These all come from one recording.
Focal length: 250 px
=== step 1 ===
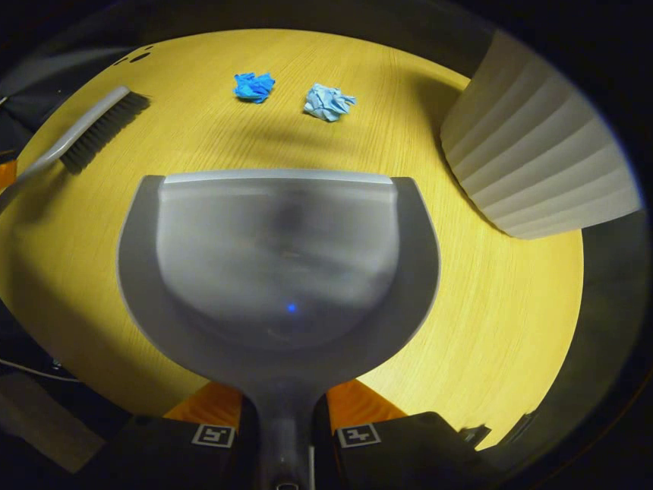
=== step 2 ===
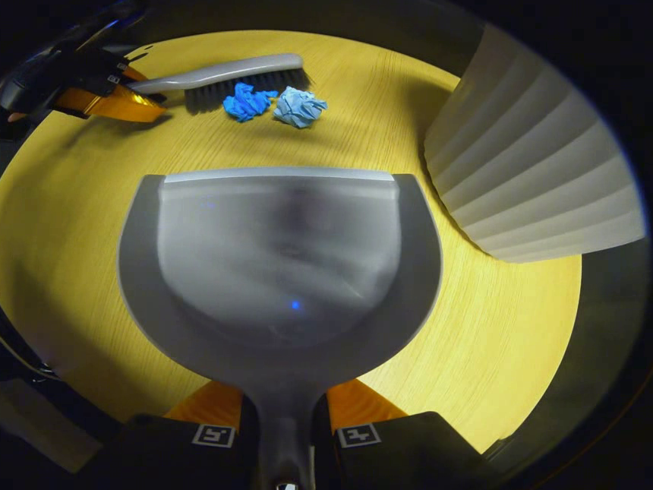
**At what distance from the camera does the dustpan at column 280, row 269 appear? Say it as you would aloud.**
Fifteen centimetres

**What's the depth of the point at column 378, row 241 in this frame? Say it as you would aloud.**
Sixteen centimetres

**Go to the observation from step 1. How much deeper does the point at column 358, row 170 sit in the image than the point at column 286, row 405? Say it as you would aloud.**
Twelve centimetres

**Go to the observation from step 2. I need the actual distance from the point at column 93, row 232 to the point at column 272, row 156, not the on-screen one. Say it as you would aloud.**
Nineteen centimetres

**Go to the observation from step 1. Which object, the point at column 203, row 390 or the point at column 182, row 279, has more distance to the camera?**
The point at column 182, row 279

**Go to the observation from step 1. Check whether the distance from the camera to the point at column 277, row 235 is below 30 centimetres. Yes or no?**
Yes

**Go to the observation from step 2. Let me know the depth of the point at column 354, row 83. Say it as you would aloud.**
Twenty-four centimetres

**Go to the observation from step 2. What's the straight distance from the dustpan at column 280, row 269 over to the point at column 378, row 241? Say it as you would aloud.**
Seven centimetres

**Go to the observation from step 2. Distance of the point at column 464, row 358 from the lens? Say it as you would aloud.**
Seventeen centimetres

